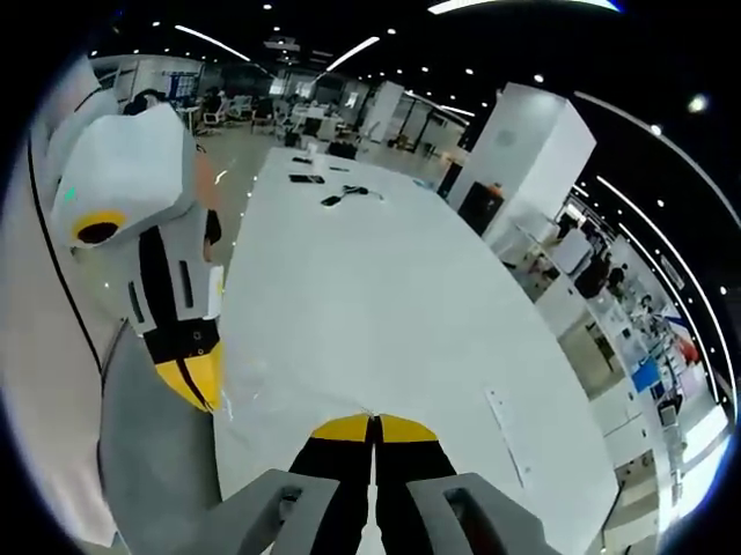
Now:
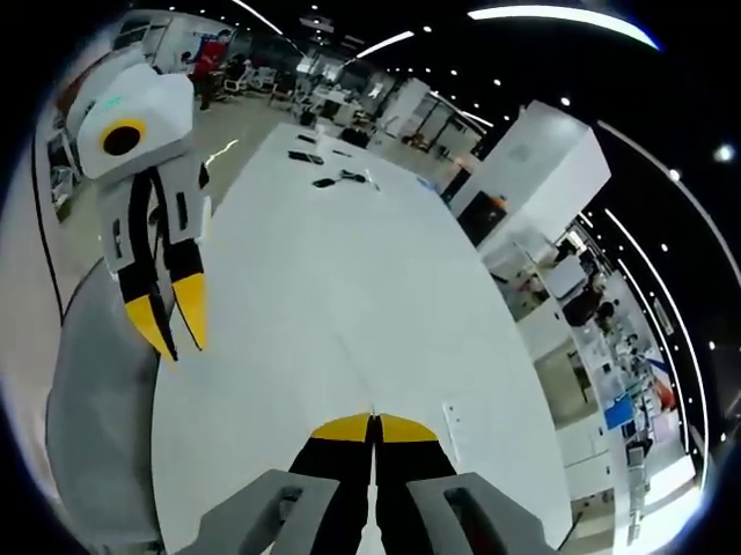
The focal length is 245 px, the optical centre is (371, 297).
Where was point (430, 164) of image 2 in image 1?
[418, 163]
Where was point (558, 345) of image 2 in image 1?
[576, 319]
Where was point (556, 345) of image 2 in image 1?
[574, 319]
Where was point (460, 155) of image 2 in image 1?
[446, 149]
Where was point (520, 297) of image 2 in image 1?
[531, 279]
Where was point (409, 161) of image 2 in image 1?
[398, 163]
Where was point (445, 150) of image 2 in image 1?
[431, 147]
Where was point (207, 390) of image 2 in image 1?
[268, 418]
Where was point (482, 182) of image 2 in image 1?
[474, 172]
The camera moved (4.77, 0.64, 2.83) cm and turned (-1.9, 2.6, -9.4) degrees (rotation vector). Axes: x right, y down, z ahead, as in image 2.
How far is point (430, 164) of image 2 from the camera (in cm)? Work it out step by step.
In image 1: (418, 163)
Lens distortion: too large to triangulate
Estimated depth ≈ 567.6 cm
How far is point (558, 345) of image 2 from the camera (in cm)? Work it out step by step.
In image 1: (576, 319)
Lens distortion: too large to triangulate
Estimated depth ≈ 181.1 cm
